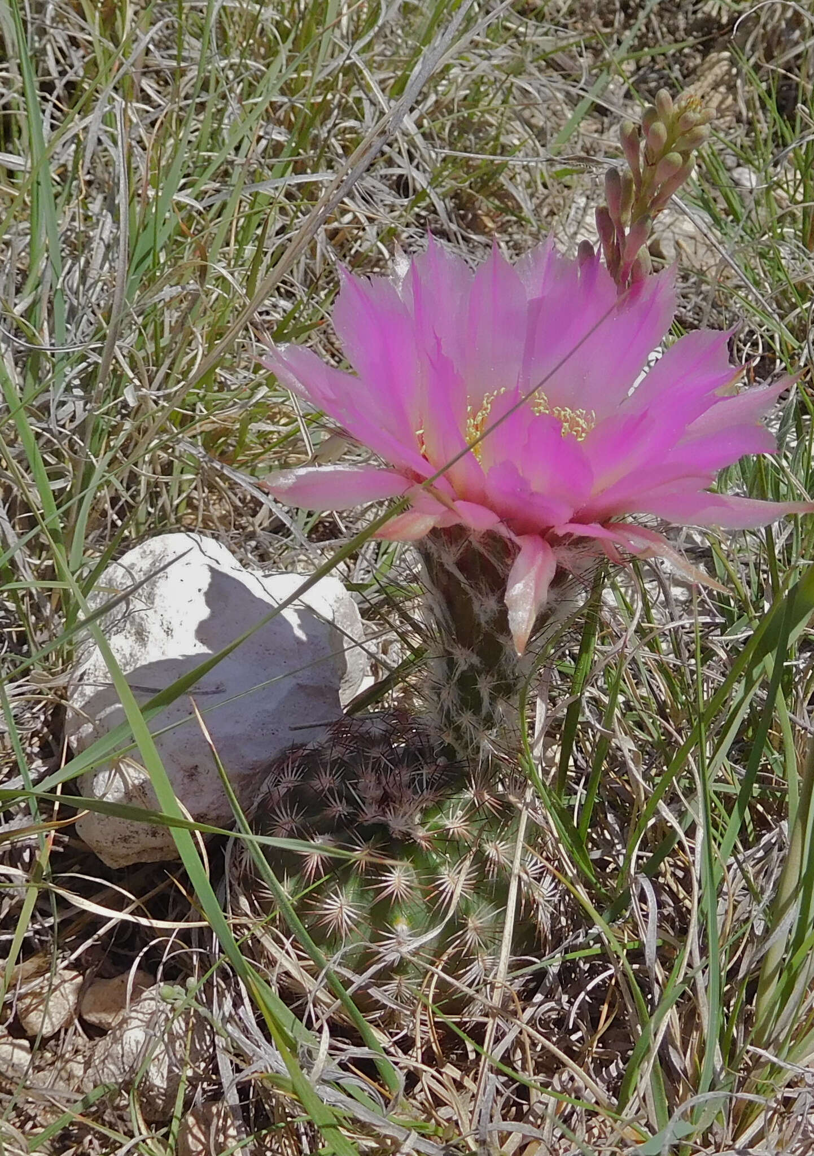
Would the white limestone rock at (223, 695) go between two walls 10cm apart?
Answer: Yes.
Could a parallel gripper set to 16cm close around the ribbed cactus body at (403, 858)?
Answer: Yes.
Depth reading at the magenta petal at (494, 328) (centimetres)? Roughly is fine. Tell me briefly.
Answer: 37cm from the camera.
